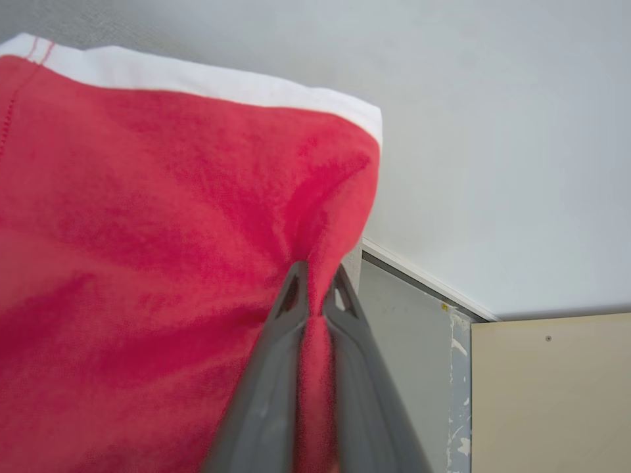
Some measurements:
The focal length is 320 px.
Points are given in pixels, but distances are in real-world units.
Q1. What's the straight distance from the spot at (432, 143) over to the spot at (553, 98)? Roughly is fine. Tell me briefly.
A1. Close to 145 millimetres.

Q2. Checking: how far is the spot at (626, 154) from the spot at (266, 35)? Roughly is fine. Answer in a sentence.
A2. It comes to 427 millimetres.

Q3. Range to the spot at (432, 143)? Roughly is fine. Answer in a sentence.
A3. It's roughly 443 millimetres from the lens.

